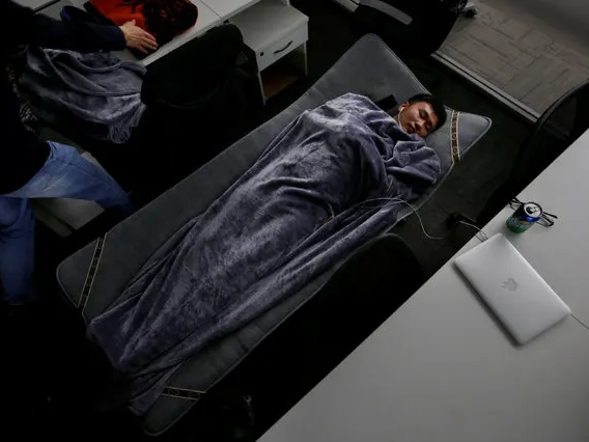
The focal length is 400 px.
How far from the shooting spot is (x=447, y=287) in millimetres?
1248

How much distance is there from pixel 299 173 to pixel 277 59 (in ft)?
3.25

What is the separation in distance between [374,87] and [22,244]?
1.77 m

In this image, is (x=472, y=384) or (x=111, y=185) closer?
(x=472, y=384)

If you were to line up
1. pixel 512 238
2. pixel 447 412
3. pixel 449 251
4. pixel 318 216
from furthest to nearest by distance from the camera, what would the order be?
pixel 449 251
pixel 318 216
pixel 512 238
pixel 447 412

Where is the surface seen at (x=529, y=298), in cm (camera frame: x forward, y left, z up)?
(120, -69, -23)

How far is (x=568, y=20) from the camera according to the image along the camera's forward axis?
6.87 feet

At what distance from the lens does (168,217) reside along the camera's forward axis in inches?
66.1

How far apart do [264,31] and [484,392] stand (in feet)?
6.25

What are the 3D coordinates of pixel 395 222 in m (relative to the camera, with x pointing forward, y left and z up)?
(1.67, -0.42, -0.01)

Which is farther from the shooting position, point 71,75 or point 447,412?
point 71,75

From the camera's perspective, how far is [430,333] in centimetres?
119

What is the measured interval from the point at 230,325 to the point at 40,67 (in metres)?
1.26

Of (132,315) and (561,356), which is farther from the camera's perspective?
(132,315)

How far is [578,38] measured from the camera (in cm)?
216

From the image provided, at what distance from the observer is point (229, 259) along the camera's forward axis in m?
1.47

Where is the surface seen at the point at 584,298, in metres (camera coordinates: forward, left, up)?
(1.22, -0.86, -0.23)

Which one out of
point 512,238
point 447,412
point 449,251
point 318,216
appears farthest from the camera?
point 449,251

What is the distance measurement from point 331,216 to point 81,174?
1.02m

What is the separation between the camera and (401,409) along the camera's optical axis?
43.6 inches

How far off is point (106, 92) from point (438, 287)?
1.49 metres

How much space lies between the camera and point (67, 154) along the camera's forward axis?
1.55 metres

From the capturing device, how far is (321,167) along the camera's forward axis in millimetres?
1639
